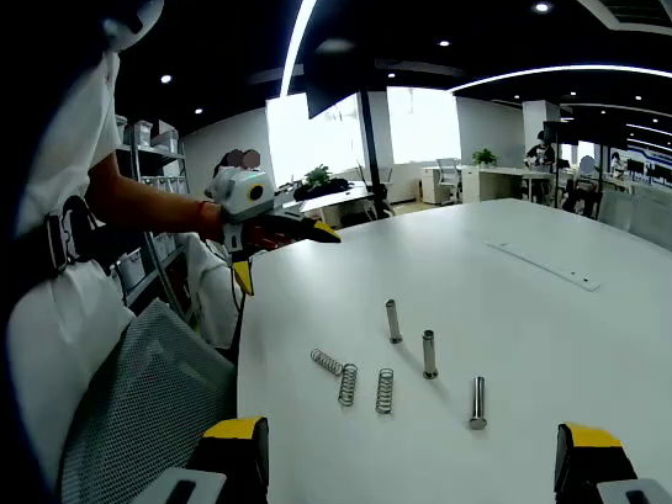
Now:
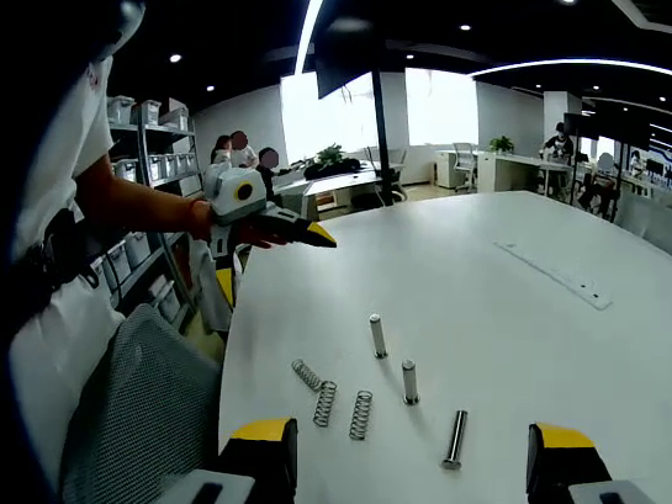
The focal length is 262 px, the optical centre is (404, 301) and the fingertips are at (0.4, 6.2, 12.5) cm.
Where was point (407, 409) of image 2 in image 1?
[427, 382]
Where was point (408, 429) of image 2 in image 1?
[431, 399]
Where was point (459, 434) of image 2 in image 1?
[479, 397]
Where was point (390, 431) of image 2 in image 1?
[413, 403]
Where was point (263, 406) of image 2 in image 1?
[281, 394]
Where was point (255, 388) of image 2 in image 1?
[272, 380]
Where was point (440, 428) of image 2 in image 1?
[461, 395]
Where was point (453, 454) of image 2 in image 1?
[477, 413]
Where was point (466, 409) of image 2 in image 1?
[482, 376]
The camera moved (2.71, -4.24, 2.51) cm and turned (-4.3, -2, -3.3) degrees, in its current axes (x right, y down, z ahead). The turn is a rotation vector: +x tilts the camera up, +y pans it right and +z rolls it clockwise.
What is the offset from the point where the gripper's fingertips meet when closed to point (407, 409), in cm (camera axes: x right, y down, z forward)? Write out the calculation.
Match in image 1: (427, 382)
Lens distortion: too large to triangulate
Estimated depth ≈ 25.2 cm
Right of the camera ≈ 0.3 cm
Down from the camera ≈ 11.1 cm
Offset = (right, down, depth) - fingertips = (0.3, 11.1, 25.2) - (0.4, 6.2, 12.5) = (-0.1, 4.9, 12.7) cm
Is that point where the fingertips would close? no
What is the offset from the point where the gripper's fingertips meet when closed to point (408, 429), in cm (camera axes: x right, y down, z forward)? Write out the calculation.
Match in image 1: (431, 399)
Lens distortion: too large to triangulate
Estimated depth ≈ 23.3 cm
Right of the camera ≈ 0.4 cm
Down from the camera ≈ 12.4 cm
Offset = (right, down, depth) - fingertips = (0.4, 12.4, 23.3) - (0.4, 6.2, 12.5) = (0.0, 6.2, 10.8) cm
Is that point where the fingertips would close? no
